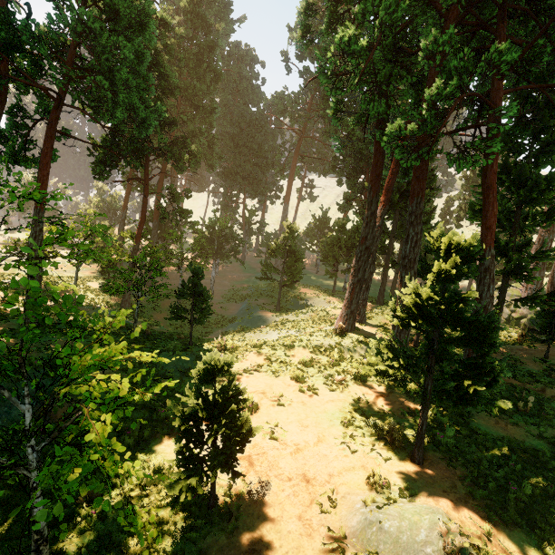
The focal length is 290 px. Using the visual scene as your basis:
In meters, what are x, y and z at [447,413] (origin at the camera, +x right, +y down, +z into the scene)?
(5.91, 4.74, 10.01)

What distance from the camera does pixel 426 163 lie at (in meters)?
11.6

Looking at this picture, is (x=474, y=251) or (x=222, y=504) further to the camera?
(x=474, y=251)

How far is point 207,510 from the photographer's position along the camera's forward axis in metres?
6.28

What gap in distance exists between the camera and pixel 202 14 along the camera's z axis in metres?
29.4

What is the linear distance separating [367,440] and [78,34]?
807 inches

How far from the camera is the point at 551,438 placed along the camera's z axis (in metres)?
8.94

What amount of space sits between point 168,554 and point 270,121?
62714 mm

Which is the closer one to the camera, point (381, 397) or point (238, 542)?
point (238, 542)

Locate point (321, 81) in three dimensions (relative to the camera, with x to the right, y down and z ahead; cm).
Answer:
(175, -780, 1157)

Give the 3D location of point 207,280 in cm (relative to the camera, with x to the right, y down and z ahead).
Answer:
(-958, 43, 3966)

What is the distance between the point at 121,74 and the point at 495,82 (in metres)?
16.0

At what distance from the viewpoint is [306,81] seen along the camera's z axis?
3610cm

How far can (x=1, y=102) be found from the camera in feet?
54.5

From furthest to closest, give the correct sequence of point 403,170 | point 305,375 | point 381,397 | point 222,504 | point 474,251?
point 403,170 → point 305,375 → point 381,397 → point 474,251 → point 222,504

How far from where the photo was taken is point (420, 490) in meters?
6.68

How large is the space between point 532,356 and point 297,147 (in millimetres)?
36399

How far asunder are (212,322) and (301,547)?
2287 centimetres

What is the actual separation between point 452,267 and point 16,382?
40.7ft

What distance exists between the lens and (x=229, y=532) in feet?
19.1

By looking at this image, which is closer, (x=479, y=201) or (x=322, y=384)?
(x=322, y=384)

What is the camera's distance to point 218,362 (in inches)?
233

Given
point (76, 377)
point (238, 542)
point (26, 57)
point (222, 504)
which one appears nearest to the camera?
point (76, 377)
